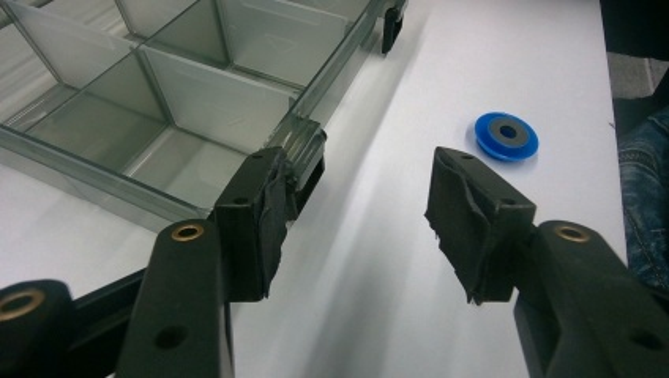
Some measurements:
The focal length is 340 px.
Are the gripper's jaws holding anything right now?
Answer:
No, nothing is between them.
Can you see whether the point at (70, 222) or the point at (568, 84) is farther from the camera? Answer in a sentence.
Answer:
Between the point at (70, 222) and the point at (568, 84), the one lying at greater depth is the point at (568, 84).
What distance is the point at (428, 77) from the camera at? Answer in a sentence.
Answer:
The estimated depth of the point at (428, 77) from the camera is 18.7 cm.
Along the viewing direction, how far away is the blue disc located at (507, 136)? Answer in a sentence.
Answer:
The blue disc located at (507, 136) appears at a camera distance of 16.0 cm.
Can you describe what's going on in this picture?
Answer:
Two black gripper jaws reach in over a white tabletop, with an open gap between them. A see-through grey box divided into compartments sits on the left, and a small round blue piece with a grey centre lies on the right. Some blue denim-like fabric is visible at the right edge.
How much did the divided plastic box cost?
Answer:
The photo can't show that.
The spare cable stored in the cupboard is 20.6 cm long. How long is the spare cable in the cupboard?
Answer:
20.6 cm
